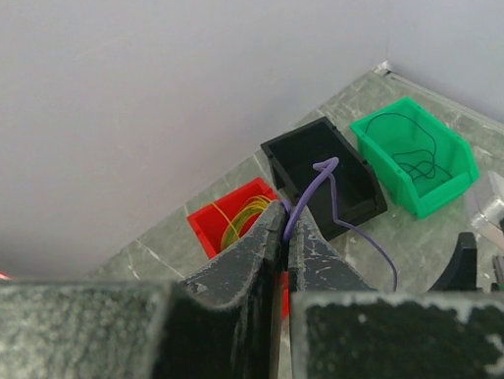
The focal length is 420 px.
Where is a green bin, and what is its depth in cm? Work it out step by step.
Position in the image: (419, 154)
Opposite edges: (386, 107), (450, 201)
Size in the image = sqrt((450 - 386)^2 + (201 - 107)^2) = 114 px
Actual size: about 18.3 cm
Depth = focal length * actual size / size in the image = 420 * 18.3 / 114 = 67.4 cm
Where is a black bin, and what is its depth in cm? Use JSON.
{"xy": [309, 144], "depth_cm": 70.9}
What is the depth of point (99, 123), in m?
0.54
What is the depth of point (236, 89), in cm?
67.5
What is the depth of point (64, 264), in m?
0.60
